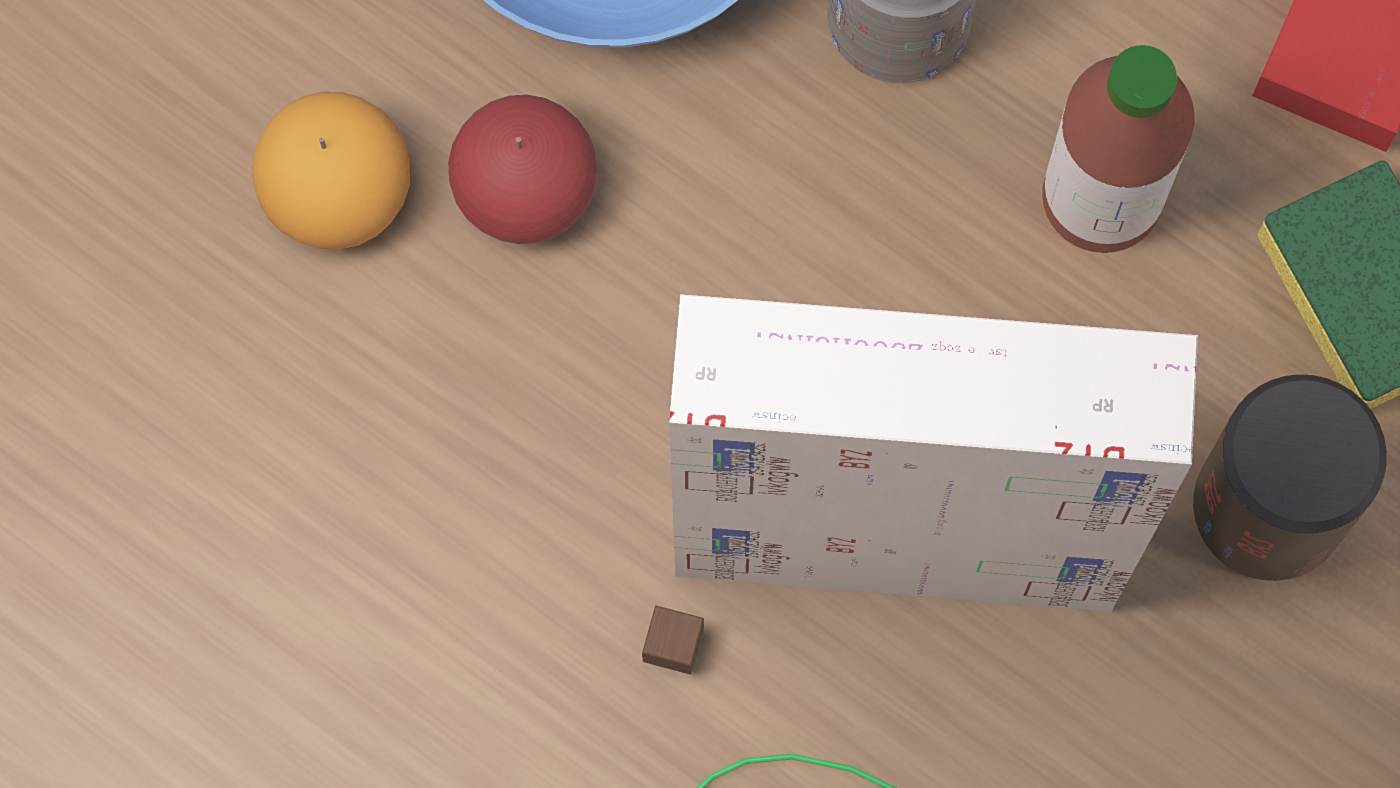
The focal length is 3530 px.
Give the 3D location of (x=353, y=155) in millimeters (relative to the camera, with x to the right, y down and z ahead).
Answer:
(-164, -113, 1673)

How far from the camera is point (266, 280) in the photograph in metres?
1.728

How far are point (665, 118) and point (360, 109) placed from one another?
158 millimetres

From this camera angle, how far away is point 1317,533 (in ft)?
5.209

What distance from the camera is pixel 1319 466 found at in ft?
5.214

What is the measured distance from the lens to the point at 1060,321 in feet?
5.649

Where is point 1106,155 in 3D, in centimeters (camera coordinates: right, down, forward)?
(18.6, -10.9, 161.2)

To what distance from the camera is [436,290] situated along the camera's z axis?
1727 mm

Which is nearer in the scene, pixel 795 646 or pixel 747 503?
pixel 747 503

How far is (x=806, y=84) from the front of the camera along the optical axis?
69.07 inches

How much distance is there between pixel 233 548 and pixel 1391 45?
2.015 ft

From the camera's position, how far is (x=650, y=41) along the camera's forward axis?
1692 millimetres

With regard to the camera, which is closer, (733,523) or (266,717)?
(733,523)

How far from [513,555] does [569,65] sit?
25.1cm

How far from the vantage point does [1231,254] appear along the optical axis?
173.1 cm

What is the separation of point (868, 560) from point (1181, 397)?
251 millimetres

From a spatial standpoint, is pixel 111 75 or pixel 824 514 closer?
pixel 824 514
